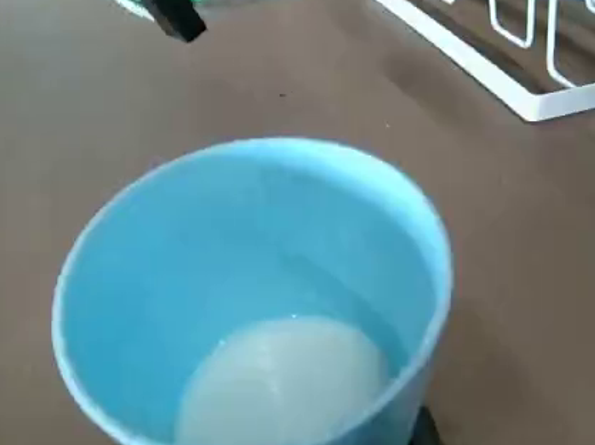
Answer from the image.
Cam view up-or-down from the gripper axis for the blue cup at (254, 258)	Up
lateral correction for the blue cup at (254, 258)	Left by 1.1 cm
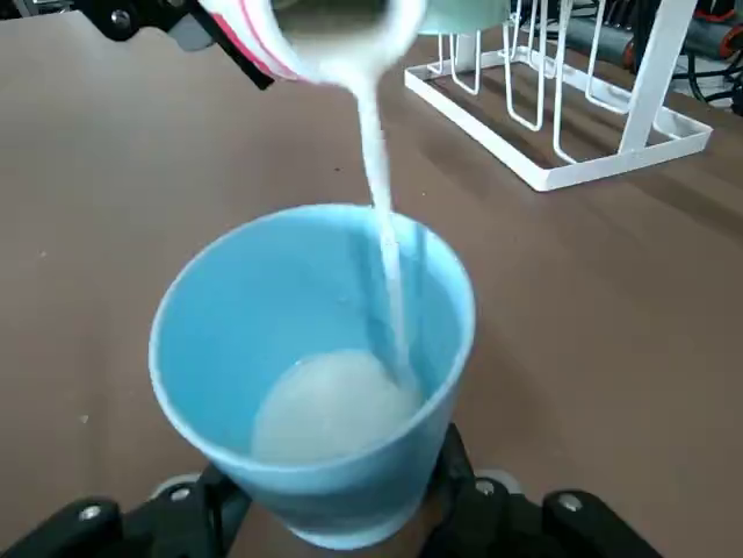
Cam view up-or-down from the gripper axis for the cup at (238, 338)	Up
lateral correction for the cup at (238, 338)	Left by 3.1 cm
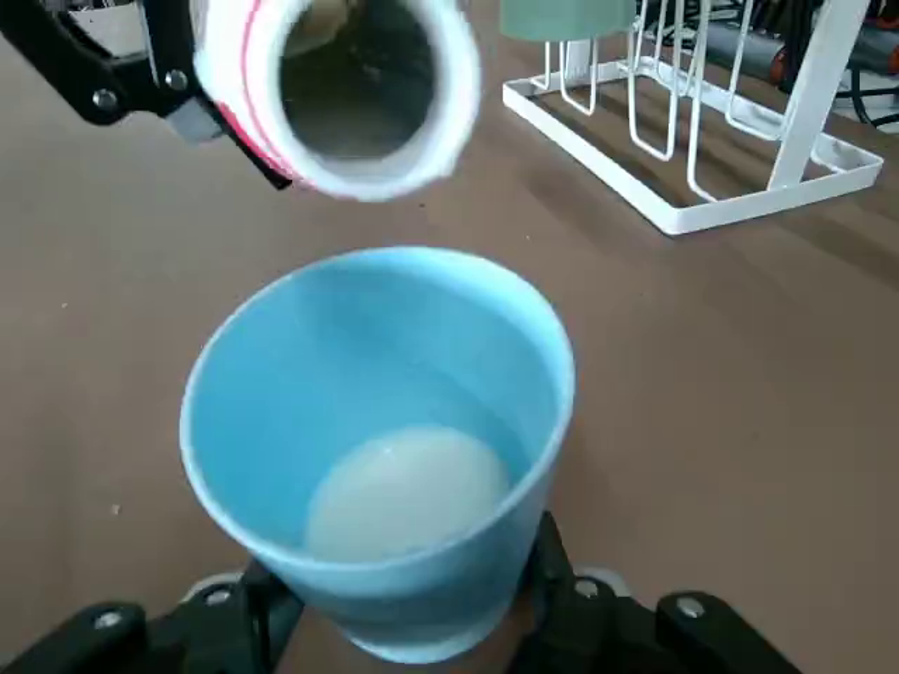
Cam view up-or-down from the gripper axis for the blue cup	Up
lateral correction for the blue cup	Left by 1.2 cm
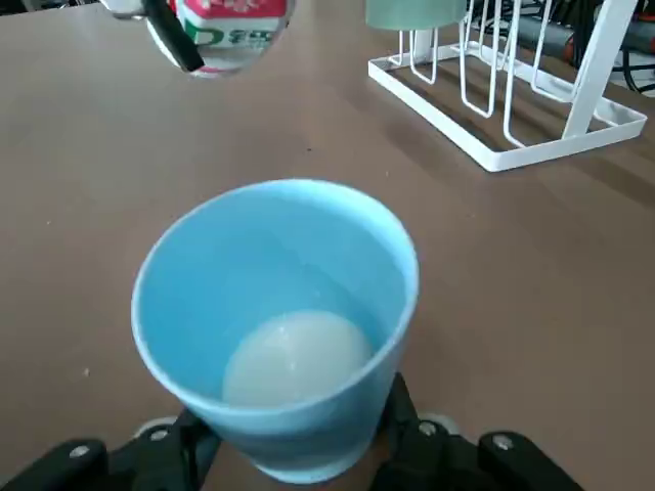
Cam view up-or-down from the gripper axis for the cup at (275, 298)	Up
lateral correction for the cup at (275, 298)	Left by 1.2 cm
